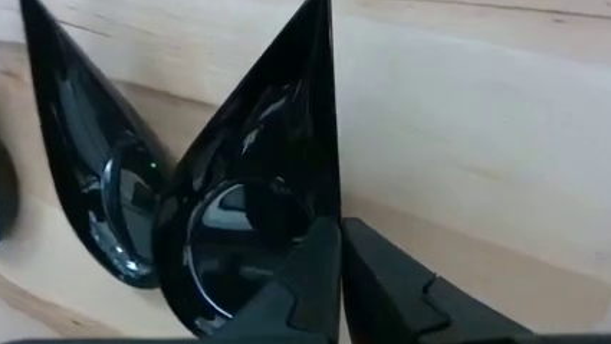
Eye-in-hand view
Query: What is the range offset of the surface at <204, 78> behind the surface at <318, 241> (mm)?
Result: 46 mm
Query: depth from camera for the surface at <180, 216>
Use mm.
Result: 113 mm
Query: Please report the distance between the lens and the surface at <219, 164>. Use mm.
Result: 106 mm
